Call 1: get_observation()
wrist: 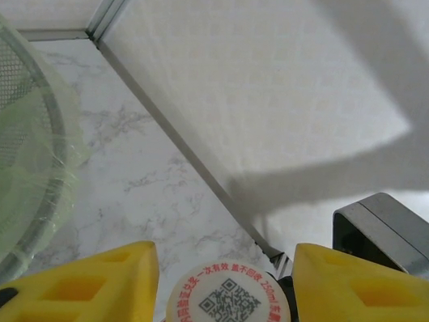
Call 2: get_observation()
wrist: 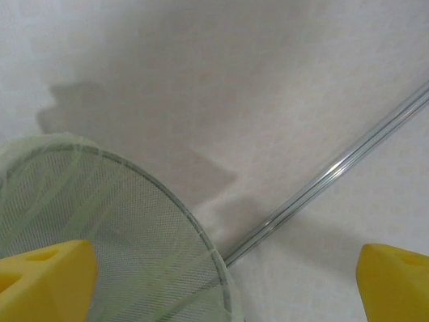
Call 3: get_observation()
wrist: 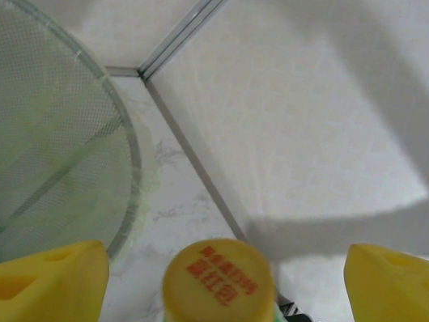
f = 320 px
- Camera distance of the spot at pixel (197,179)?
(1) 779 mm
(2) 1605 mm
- (1)
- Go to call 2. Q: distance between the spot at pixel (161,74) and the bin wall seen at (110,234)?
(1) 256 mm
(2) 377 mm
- (1)
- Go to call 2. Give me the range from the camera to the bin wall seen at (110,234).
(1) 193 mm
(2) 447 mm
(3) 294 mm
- (2)
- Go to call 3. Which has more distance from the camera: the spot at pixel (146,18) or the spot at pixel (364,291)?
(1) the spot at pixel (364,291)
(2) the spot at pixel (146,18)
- (2)
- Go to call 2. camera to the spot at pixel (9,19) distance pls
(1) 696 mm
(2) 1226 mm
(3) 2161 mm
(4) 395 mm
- (4)
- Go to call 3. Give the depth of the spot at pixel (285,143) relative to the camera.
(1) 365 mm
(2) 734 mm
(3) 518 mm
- (2)
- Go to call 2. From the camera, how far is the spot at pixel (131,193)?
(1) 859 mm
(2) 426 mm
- (2)
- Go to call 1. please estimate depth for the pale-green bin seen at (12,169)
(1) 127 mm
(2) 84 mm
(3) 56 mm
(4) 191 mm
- (4)
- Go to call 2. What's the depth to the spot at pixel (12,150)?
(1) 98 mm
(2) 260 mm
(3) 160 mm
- (2)
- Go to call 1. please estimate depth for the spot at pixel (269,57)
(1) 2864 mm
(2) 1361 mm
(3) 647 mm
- (3)
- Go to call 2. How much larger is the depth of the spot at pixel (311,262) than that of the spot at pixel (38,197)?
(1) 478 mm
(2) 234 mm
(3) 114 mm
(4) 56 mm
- (1)
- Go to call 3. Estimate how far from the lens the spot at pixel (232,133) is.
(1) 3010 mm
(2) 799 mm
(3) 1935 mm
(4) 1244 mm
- (2)
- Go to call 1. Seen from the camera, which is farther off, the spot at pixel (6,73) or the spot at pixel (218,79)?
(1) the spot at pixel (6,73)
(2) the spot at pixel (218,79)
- (2)
